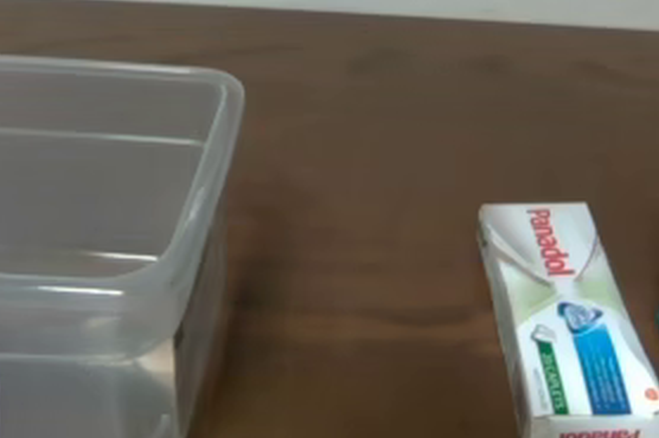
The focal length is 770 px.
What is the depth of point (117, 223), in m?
0.345
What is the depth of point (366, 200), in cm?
40.8
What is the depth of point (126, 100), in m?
0.314
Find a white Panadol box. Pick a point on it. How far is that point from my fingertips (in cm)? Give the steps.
Where the fingertips would meet: at (370, 399), depth ≈ 9.5 cm
White Panadol box: at (593, 406), depth ≈ 27.0 cm
Ahead = object depth - fingertip depth = 27.0 - 9.5 = 17.5 cm
Right of the fingertips ≈ 7.8 cm
Down from the fingertips ≈ 6.7 cm
Distance = √(ahead² + right² + down²) = √(17.5² + 7.8² + 6.7²) = 20.3 cm
